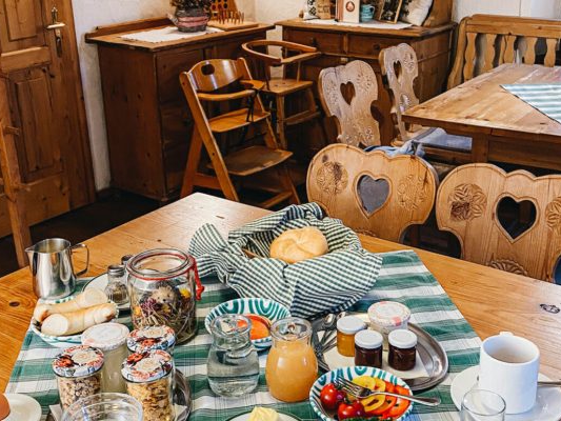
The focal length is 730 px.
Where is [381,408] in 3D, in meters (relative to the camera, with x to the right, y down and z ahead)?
(0.15, 0.30, 1.11)

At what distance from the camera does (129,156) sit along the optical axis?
402cm

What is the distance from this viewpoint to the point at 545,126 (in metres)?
2.64

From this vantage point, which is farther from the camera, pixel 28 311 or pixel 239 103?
pixel 239 103

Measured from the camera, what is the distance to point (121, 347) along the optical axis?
1.17 m

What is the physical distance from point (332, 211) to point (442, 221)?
326mm

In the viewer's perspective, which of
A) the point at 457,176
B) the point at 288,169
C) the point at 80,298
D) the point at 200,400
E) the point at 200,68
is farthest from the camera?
the point at 288,169

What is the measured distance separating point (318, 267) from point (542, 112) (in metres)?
1.79

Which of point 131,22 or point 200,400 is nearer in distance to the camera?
point 200,400

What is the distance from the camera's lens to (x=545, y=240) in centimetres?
172

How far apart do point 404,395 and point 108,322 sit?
540 millimetres

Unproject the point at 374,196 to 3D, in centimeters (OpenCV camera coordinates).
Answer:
(39, -6, 302)

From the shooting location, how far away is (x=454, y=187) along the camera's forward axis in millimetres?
1830

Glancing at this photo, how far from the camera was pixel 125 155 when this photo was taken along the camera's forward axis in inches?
159

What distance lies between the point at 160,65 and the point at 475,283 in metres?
2.58

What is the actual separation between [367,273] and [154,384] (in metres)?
0.50

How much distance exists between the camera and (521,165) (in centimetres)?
315

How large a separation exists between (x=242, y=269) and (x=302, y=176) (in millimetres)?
2999

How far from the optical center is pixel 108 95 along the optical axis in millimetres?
3981

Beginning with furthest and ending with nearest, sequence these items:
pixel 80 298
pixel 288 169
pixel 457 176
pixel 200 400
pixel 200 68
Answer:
pixel 288 169 → pixel 200 68 → pixel 457 176 → pixel 80 298 → pixel 200 400

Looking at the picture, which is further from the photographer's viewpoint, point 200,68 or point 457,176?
point 200,68

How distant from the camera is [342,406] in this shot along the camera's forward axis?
1.09 metres

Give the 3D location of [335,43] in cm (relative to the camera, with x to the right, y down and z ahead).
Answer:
(31, -95, 418)
